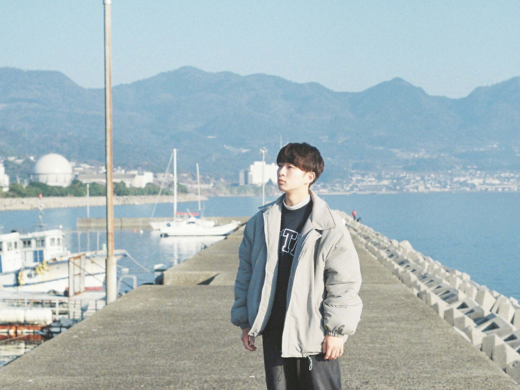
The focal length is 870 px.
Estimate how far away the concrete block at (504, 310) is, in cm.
1235.9
